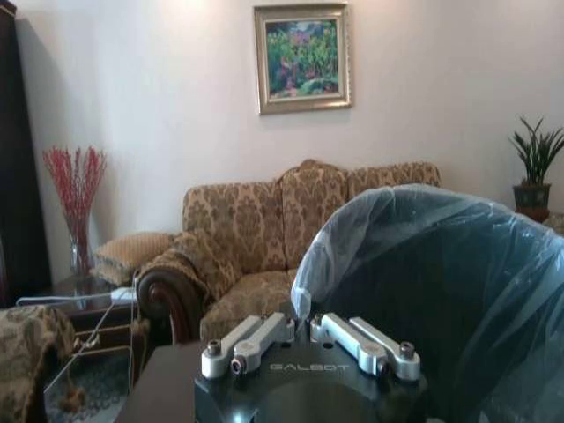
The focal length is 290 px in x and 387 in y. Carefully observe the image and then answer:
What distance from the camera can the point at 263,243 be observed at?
83.76 inches

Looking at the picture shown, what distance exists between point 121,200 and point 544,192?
3.526 meters

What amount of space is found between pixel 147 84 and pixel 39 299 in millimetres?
1372

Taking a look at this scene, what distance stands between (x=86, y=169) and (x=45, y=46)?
778 mm

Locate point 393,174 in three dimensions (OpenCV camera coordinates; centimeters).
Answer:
(86.2, -23.4, 225.7)

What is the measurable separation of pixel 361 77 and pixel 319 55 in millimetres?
402

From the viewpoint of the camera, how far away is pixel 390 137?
2.542 meters

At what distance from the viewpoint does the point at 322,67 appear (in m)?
2.436

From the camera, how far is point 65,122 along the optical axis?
7.481 ft

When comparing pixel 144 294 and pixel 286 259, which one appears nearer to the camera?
pixel 144 294

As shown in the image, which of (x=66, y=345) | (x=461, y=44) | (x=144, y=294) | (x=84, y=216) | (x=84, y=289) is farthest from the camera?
(x=461, y=44)

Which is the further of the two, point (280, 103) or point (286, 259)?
point (280, 103)

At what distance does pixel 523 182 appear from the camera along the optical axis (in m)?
2.498

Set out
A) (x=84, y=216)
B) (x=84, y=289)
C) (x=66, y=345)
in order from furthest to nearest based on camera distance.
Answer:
1. (x=84, y=216)
2. (x=84, y=289)
3. (x=66, y=345)

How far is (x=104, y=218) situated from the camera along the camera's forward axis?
2347mm

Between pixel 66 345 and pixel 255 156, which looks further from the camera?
pixel 255 156

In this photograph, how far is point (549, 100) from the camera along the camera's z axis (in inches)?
104.78

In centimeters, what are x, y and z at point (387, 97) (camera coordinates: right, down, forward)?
(90.9, -76.9, 252.2)

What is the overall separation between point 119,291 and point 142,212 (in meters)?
0.766

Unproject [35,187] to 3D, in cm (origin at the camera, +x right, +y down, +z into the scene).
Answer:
(-195.0, -15.3, 224.1)

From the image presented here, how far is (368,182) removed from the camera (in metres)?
2.073

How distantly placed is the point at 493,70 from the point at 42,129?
12.696 ft

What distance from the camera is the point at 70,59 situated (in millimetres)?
2254
